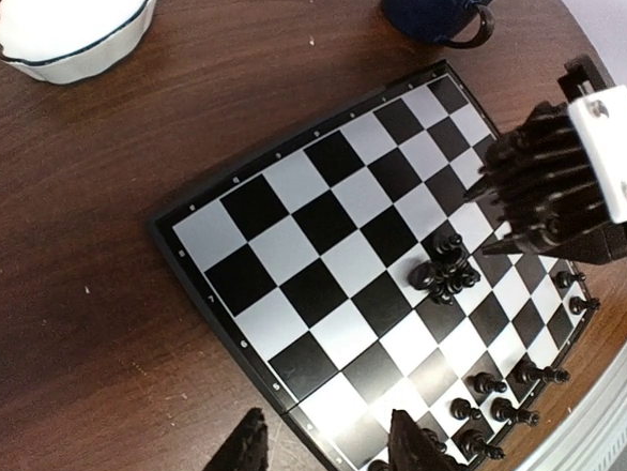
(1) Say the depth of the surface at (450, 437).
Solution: 0.215 m
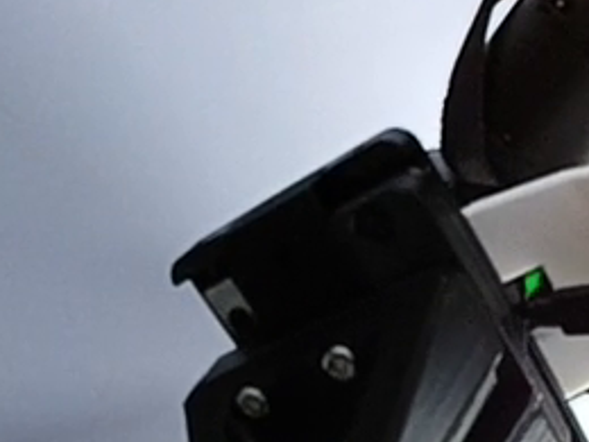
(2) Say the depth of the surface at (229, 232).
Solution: 0.169 m
